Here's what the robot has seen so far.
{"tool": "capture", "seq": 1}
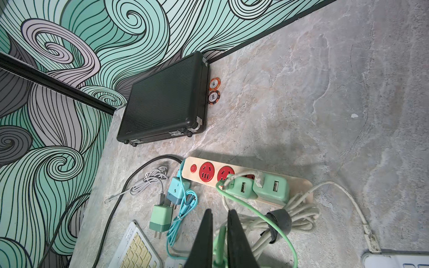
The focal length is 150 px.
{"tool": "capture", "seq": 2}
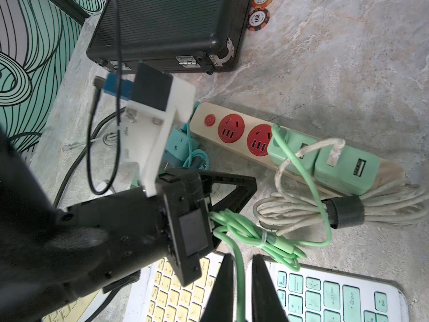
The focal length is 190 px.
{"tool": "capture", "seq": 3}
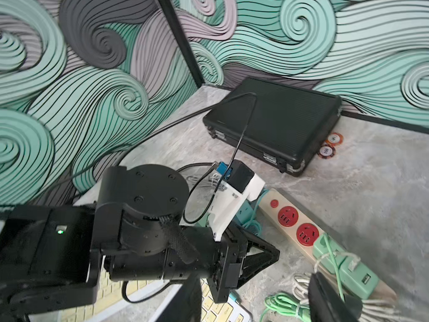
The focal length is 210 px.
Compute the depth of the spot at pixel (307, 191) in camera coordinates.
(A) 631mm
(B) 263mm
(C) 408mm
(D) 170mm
C

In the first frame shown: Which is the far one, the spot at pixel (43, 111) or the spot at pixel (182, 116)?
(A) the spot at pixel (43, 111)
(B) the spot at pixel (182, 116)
A

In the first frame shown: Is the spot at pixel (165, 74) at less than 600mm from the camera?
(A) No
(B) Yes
B

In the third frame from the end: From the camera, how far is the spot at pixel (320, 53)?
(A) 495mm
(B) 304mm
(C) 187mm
B

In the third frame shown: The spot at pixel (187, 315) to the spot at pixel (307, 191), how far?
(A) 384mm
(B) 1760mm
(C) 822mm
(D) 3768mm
A

